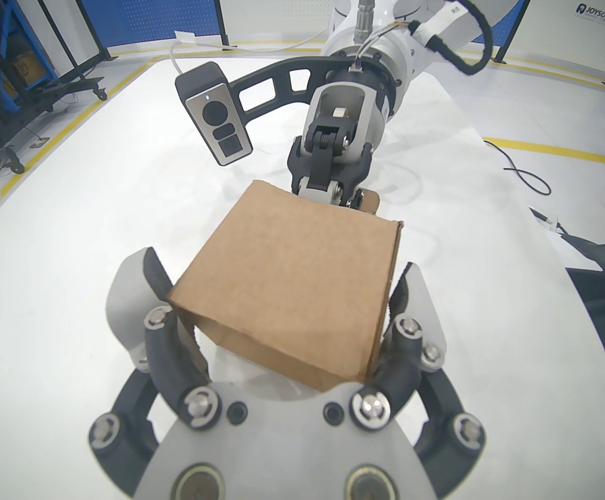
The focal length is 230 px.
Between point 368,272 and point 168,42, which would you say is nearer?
point 368,272

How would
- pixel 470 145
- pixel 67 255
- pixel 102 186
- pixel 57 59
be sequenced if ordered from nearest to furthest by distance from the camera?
pixel 67 255
pixel 102 186
pixel 470 145
pixel 57 59

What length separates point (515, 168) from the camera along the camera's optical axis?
117.8cm

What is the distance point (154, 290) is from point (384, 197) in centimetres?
22.9

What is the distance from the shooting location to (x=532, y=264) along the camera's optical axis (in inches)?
7.58

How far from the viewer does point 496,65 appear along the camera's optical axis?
2.114 metres

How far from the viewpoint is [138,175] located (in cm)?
25.7

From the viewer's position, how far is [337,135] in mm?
118

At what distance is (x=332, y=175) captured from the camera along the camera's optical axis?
0.424 ft

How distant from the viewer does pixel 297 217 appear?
0.117 meters

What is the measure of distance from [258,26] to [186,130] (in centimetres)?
292.4

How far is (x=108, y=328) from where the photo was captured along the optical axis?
16.2cm

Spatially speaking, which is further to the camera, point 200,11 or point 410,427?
point 200,11

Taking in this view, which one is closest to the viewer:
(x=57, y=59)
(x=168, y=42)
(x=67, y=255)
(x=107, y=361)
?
(x=107, y=361)

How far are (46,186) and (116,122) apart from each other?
0.477ft

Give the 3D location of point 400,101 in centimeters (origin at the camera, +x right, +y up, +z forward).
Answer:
(9.2, 12.6, 18.0)

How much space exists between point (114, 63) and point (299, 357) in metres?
3.862

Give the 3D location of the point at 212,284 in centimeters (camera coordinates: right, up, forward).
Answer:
(-3.2, -1.2, 9.4)

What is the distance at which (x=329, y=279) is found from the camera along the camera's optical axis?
97mm

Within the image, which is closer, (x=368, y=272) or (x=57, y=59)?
(x=368, y=272)

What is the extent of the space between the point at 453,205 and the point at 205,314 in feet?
0.867

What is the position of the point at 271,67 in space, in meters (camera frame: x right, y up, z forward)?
(-0.013, 0.141, 0.166)

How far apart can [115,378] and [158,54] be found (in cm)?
363.4
